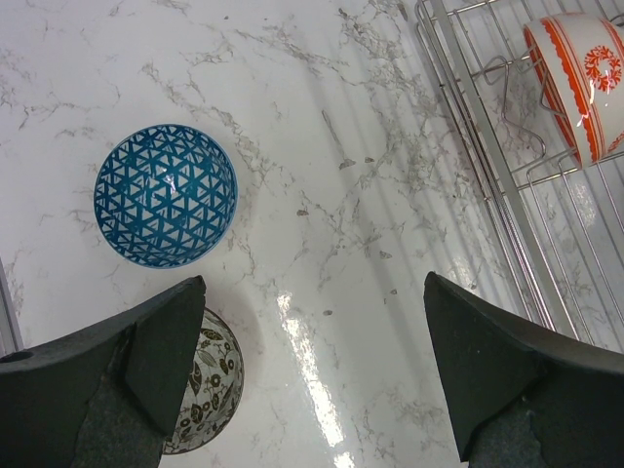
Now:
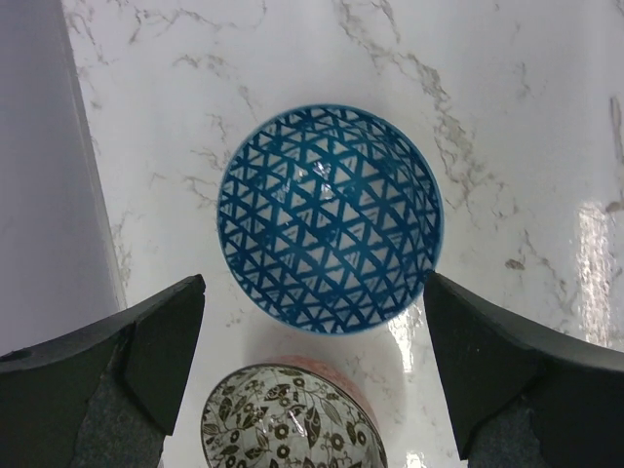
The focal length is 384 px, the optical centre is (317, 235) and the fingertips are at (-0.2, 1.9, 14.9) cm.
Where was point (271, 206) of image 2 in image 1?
[136, 207]
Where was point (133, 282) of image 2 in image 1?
[25, 309]
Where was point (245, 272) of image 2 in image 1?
[118, 242]
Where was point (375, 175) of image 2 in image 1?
[203, 174]
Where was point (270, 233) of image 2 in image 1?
[137, 224]
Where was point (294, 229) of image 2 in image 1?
[156, 222]
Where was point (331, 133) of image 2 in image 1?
[167, 149]
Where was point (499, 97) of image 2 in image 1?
[267, 120]
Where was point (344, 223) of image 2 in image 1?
[190, 211]
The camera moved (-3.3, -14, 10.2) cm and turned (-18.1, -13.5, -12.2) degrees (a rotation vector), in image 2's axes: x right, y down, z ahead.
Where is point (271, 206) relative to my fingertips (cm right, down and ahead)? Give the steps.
Same point in image 1: (136, 207)
Lens distortion: small
With the camera's turn undone = (136, 207) rotated by (18.1, 13.5, 12.2) degrees = (249, 56)
Disparity in y = 56 − 206 = -150 px
Pixels from centre = 56 − 235 = -179 px
Depth = (focal length × move down − pixels from centre × move ahead) / disparity = (384 × (-14) − (-179) × 10.2) / (-150) = (-5376 − (-1825.8)) / (-150) = -3550.2 / (-150) = 23.7 cm
Right of the camera = (x − centre x) × depth / focal length = (271 − 317) × 23.7 / 384 = -2.8 cm
Down from the camera = (y − centre y) × depth / focal length = (206 − 235) × 23.7 / 384 = -1.8 cm
Offset = (right, down, depth) − fingertips = (-2.8, -1.8, 23.7) − (-0.2, 1.9, 14.9) = (-2.6, -3.7, 8.8) cm
If I closed now, would that point be between the fingertips? no
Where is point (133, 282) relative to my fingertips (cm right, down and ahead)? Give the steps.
Same point in image 1: (25, 309)
Lens distortion: small
With the camera's turn undone = (25, 309) rotated by (18.1, 13.5, 12.2) degrees = (150, 138)
Disparity in y = 138 − 282 = -144 px
Pixels from centre = 138 − 235 = -97 px
Depth = (focal length × move down − pixels from centre × move ahead) / disparity = (384 × (-14) − (-97) × 10.2) / (-144) = (-5376 − (-989.4)) / (-144) = -4386.6 / (-144) = 30.5 cm
Right of the camera ≈ -14.8 cm
Down from the camera ≈ 3.8 cm
Offset = (right, down, depth) − fingertips = (-14.8, 3.8, 30.5) − (-0.2, 1.9, 14.9) = (-14.6, 1.9, 15.6) cm
If I closed now, would that point be between the fingertips? no
